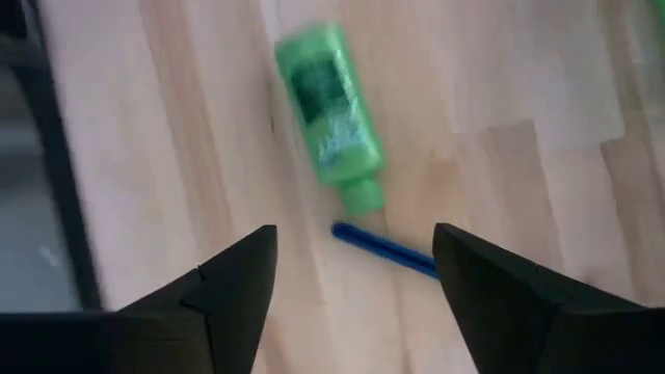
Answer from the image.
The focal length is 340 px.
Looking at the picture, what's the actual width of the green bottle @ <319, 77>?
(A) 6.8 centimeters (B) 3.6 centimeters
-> B
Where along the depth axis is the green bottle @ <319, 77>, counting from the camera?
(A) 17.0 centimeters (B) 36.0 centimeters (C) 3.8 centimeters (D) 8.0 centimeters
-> A
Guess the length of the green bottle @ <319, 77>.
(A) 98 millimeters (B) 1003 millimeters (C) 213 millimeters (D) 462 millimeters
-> A
